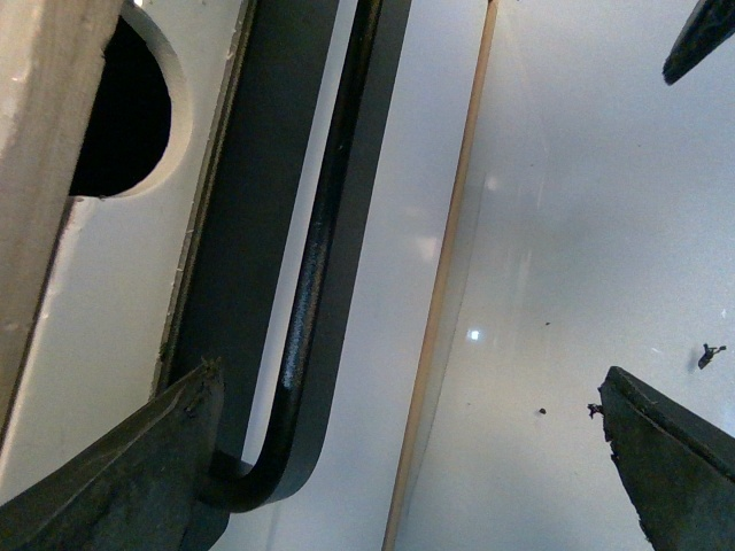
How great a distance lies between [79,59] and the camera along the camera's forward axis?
8.2 centimetres

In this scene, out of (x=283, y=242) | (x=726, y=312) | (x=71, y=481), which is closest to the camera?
(x=71, y=481)

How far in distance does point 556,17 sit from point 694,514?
0.277 m

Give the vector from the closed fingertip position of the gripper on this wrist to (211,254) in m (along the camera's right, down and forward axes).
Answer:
(-0.045, -0.028, 0.006)

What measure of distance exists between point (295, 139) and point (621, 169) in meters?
0.188

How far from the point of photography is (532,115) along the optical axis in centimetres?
26.1

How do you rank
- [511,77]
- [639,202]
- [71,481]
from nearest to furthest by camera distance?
[71,481]
[639,202]
[511,77]

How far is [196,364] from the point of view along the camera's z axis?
0.108 metres

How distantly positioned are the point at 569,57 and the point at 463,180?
9.0 centimetres

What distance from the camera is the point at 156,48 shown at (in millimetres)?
97

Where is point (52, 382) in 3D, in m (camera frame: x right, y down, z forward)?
(-0.062, 0.020, 0.089)

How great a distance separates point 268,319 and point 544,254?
175mm

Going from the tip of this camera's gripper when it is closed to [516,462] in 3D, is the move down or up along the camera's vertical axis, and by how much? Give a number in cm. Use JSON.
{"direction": "down", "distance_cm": 6.9}

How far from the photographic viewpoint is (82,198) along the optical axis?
0.087 m

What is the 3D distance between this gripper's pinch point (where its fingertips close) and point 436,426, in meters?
0.166

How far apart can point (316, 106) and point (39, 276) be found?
0.073 m

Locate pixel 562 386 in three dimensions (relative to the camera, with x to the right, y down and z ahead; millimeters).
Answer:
(96, 52, 225)

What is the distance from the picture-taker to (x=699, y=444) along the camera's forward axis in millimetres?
74

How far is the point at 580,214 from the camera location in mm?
237

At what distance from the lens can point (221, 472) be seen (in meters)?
0.101

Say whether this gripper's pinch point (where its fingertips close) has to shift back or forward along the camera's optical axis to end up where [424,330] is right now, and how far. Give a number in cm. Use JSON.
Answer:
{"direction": "forward", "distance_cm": 14.6}

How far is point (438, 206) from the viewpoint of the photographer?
0.244 meters

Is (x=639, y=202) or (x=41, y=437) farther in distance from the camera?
(x=639, y=202)

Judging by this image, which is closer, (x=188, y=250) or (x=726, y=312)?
(x=188, y=250)

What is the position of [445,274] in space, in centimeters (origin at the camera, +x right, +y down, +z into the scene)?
(4.4, -0.4, 26.2)

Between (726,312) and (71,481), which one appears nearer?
(71,481)

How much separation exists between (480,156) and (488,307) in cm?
9.1
